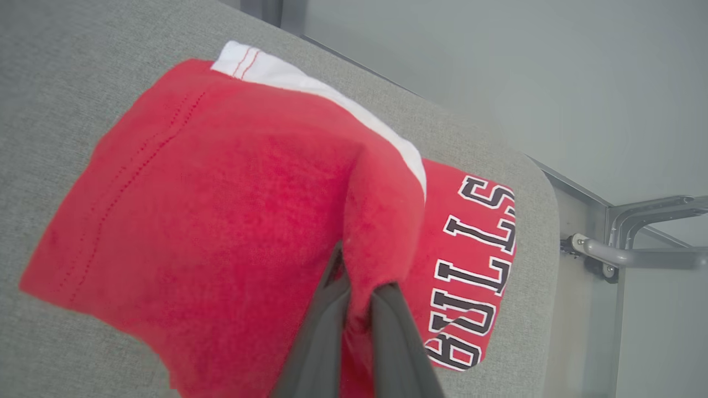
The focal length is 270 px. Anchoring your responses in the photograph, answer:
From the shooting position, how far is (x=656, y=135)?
44.9 cm

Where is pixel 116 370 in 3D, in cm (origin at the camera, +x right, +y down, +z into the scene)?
(-13.5, 8.5, 14.9)

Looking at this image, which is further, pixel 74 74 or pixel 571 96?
pixel 571 96

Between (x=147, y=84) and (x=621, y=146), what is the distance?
0.729 meters

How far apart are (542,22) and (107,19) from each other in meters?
0.485

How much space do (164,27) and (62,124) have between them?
10.2 centimetres

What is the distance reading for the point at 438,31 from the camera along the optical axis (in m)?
0.418

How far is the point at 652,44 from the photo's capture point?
33.0 cm

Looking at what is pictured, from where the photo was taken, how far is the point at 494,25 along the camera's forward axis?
1.260ft

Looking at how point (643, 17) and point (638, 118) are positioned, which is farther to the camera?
point (638, 118)

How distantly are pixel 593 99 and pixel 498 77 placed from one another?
159 millimetres

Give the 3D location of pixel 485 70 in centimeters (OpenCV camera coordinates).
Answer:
(22.3, -25.5, 45.5)

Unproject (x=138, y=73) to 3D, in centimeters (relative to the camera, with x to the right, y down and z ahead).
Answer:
(-14.9, -10.3, 18.3)

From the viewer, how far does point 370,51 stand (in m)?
0.492

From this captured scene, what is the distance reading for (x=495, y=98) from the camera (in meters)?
0.501

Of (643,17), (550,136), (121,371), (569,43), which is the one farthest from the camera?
(550,136)

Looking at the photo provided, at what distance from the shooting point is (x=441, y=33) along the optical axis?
0.420 metres

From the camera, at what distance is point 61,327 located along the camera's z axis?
0.144 metres

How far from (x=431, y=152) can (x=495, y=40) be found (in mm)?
300

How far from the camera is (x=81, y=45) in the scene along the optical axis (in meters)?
0.175

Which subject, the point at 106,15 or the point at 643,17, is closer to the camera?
the point at 106,15

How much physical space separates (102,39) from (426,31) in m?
0.416

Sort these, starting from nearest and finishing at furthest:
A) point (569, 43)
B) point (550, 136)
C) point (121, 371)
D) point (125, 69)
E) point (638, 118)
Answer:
point (121, 371)
point (125, 69)
point (569, 43)
point (638, 118)
point (550, 136)
